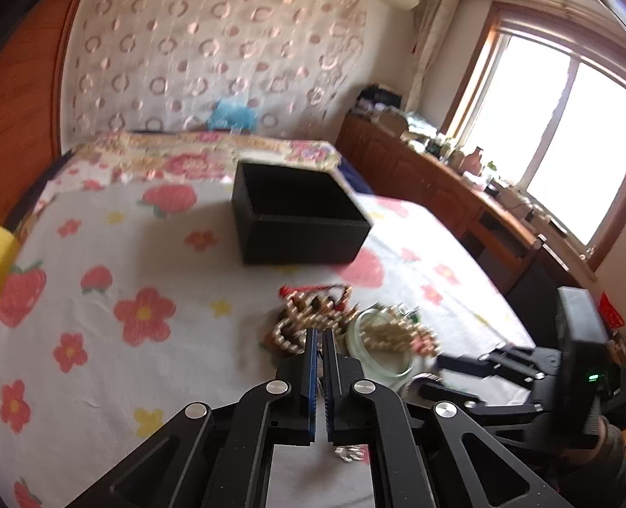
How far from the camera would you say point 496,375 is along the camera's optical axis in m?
0.179

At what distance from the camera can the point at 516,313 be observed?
65.9 cm

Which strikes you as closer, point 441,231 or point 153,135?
point 441,231

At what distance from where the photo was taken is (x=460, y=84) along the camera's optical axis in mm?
1478

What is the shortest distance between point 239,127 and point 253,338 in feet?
6.440

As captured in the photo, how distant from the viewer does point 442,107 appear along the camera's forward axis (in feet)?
5.482

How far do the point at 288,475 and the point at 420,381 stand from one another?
0.137m

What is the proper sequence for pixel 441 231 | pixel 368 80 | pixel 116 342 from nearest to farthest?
pixel 116 342 < pixel 441 231 < pixel 368 80

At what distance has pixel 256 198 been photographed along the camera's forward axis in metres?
0.325

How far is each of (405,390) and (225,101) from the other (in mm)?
2153

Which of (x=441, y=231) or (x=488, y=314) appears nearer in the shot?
(x=488, y=314)

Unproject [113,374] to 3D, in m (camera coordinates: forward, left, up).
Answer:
(0.127, 0.141, -0.081)

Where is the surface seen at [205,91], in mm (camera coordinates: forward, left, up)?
(1574, 816, 1252)

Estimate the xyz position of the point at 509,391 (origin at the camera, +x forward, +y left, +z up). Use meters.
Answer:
(0.211, -0.235, -0.160)

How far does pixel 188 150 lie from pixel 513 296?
4.811 ft

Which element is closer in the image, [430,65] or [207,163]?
[207,163]

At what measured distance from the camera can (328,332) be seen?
117 mm

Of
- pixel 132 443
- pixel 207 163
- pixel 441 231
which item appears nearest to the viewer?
pixel 132 443

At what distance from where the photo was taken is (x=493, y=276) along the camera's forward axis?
137.8 centimetres

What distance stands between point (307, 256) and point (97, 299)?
0.684 feet

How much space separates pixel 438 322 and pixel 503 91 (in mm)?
2138

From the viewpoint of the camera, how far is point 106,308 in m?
0.161

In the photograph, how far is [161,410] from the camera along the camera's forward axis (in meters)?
0.125
